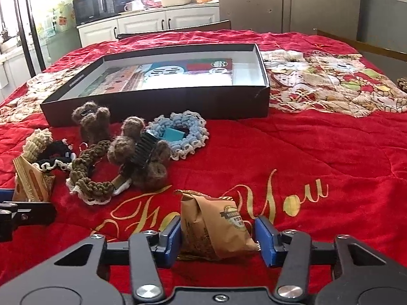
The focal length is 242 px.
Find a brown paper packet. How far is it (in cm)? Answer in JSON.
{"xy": [214, 228], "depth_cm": 12.0}
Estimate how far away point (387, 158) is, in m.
0.216
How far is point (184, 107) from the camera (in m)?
0.271
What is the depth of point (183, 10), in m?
1.624
